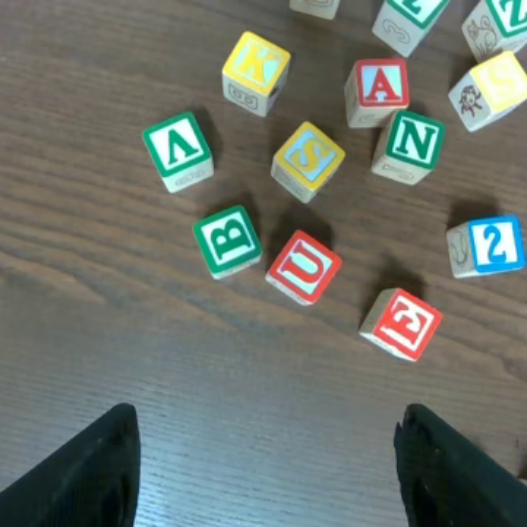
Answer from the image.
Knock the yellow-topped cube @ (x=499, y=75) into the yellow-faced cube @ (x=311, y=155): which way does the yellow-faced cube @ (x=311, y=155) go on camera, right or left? Left
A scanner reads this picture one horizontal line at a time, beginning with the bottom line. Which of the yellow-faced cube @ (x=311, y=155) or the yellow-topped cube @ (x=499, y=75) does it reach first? The yellow-faced cube
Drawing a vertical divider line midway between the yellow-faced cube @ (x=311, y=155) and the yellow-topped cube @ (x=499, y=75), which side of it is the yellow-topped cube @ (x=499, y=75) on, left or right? Right
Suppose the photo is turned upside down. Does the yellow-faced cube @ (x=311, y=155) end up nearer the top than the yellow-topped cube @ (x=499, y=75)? Yes
